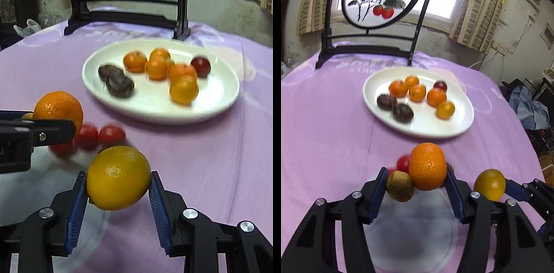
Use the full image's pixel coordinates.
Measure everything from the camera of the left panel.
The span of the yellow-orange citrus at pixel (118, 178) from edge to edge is 1.5 inches.
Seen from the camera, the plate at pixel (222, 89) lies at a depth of 11.1 inches.
